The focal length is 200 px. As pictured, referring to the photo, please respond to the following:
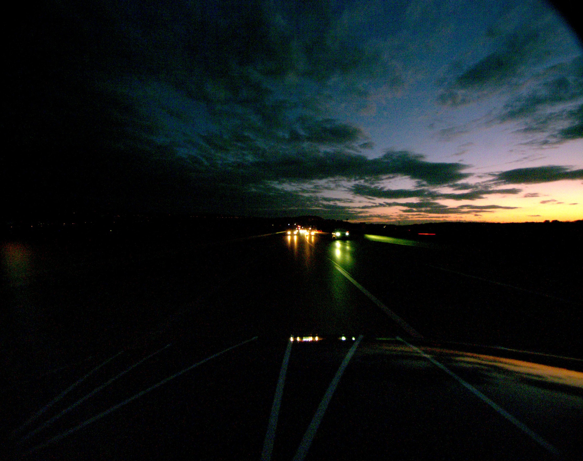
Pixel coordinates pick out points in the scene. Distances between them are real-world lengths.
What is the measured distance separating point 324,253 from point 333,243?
9337 millimetres

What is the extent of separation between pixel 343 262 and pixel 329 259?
114cm

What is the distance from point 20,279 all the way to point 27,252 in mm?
27930

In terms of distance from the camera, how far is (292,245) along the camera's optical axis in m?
21.3

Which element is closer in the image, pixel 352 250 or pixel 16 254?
pixel 352 250

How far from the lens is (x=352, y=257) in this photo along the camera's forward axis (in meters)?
11.7

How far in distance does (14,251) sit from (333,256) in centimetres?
3662

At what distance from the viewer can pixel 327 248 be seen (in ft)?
56.3

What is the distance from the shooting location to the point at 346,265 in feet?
30.0

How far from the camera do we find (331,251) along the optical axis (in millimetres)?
14827

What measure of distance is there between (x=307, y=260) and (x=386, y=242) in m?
14.0

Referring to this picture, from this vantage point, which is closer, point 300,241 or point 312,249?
point 312,249

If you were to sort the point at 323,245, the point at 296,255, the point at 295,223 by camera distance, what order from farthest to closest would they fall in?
the point at 295,223 > the point at 323,245 > the point at 296,255

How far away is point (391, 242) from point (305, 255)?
11.6 m

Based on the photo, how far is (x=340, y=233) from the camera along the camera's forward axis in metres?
33.3

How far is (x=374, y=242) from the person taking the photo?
23052 mm

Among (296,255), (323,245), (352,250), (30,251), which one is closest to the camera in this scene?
(296,255)

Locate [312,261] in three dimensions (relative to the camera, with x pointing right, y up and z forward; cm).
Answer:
(105, -148, 1081)

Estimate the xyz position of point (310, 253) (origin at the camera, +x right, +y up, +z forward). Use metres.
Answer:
(1.26, -1.44, 14.17)

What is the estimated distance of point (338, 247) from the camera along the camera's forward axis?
1750cm

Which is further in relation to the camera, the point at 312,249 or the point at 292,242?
the point at 292,242

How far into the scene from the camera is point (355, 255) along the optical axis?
40.4ft

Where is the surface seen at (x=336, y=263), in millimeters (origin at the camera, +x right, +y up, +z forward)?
(2139, -1474, 9899)
